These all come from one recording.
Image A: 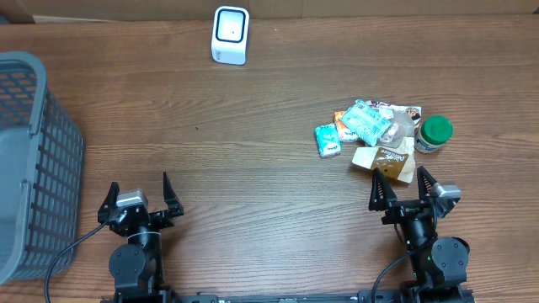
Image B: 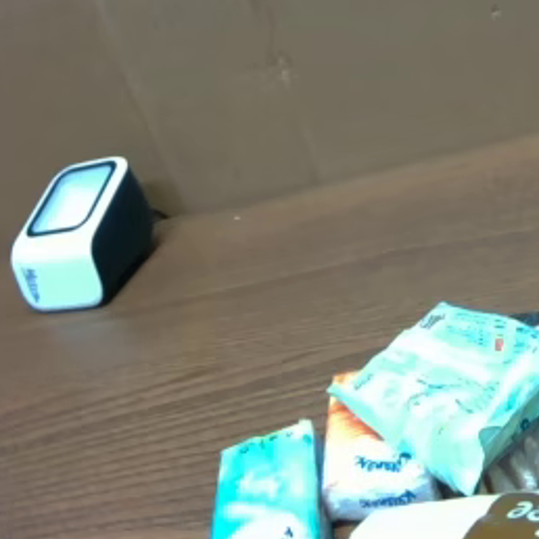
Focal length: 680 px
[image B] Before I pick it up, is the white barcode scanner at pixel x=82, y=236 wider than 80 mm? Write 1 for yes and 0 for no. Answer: 1
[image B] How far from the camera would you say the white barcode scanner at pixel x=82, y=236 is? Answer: Looks like 555 mm.
